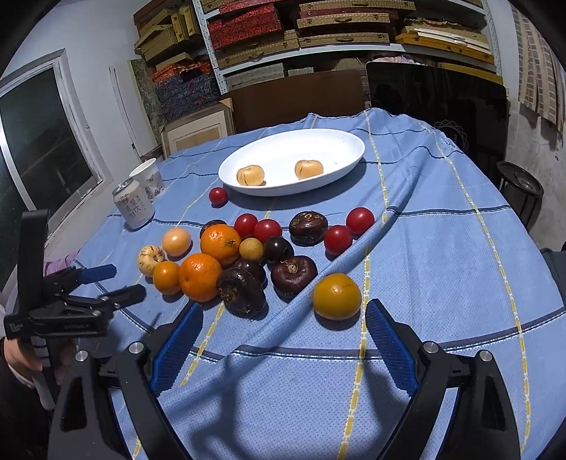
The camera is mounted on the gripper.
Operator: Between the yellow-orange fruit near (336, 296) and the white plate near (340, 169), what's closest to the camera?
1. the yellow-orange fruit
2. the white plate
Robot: 1
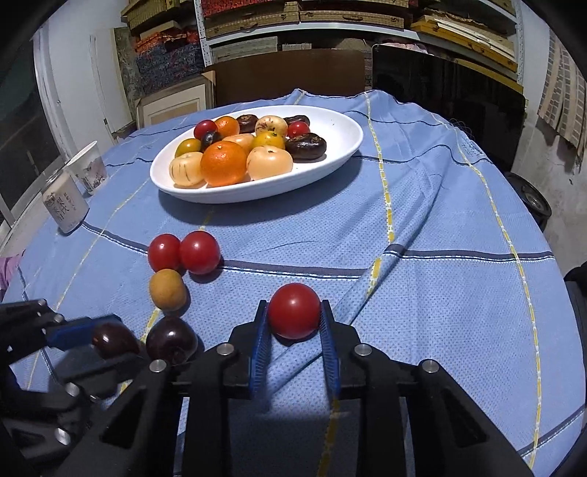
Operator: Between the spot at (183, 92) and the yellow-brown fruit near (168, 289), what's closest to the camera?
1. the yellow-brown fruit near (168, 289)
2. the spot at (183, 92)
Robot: 1
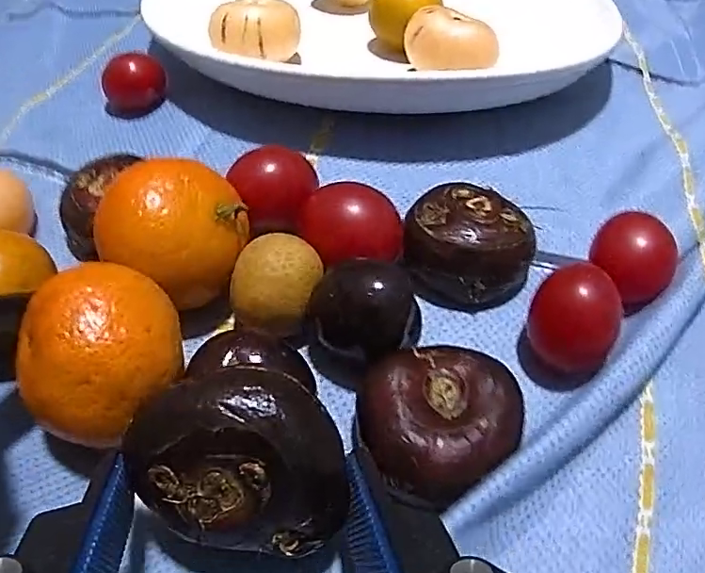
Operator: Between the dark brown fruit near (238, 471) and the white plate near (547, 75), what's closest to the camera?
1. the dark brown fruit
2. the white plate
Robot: 1
